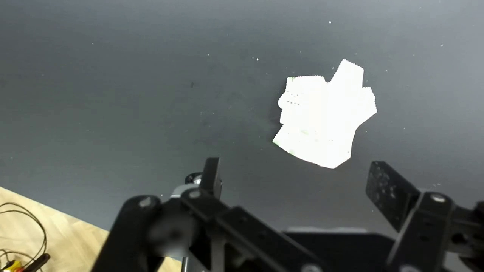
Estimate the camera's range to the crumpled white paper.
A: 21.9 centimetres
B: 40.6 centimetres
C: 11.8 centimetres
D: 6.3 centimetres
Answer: B
